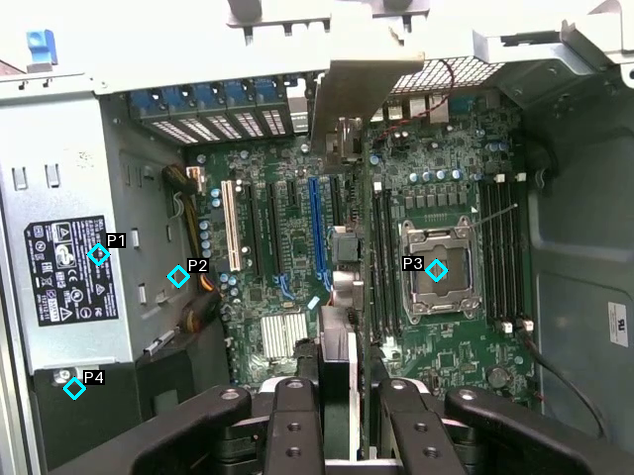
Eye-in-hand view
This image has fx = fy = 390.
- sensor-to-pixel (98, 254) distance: 236 millimetres
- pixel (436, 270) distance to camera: 379 millimetres
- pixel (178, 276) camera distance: 336 millimetres
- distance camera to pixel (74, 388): 242 millimetres
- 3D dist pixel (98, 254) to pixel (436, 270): 288 millimetres
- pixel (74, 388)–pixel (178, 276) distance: 117 millimetres
